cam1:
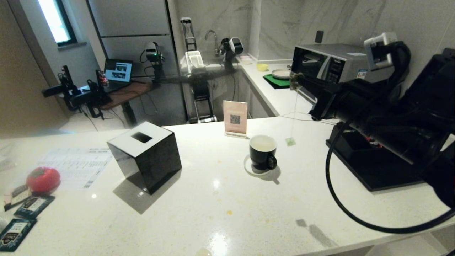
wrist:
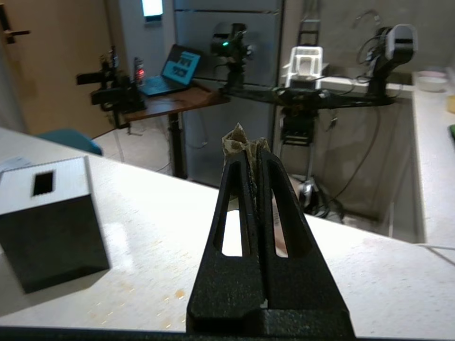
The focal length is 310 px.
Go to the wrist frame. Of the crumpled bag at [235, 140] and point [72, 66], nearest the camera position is the crumpled bag at [235, 140].
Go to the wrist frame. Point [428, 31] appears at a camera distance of 1.60 metres.
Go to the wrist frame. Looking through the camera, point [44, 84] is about 2.32 metres away.
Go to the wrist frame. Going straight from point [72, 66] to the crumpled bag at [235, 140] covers 2.82 metres.
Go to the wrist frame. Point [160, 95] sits 1.50 metres from the camera.
